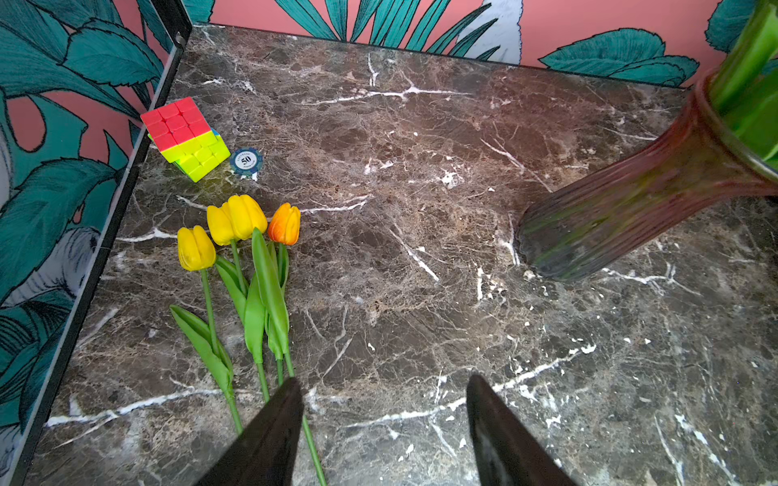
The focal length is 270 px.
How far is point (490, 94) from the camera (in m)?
0.470
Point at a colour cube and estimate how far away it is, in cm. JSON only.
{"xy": [190, 144], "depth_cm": 30.2}
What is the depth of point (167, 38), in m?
0.455
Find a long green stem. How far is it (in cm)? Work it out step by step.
Position in the image: (204, 272)
Edges: (203, 269), (215, 352)
Apparent span = sqrt((215 - 203)**2 + (352 - 269)**2) = 84 px
True span ~ 8.4 cm
Depth = focal length * true span / apparent span = 270 * 8.4 / 84 = 27.0 cm
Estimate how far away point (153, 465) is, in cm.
23.8
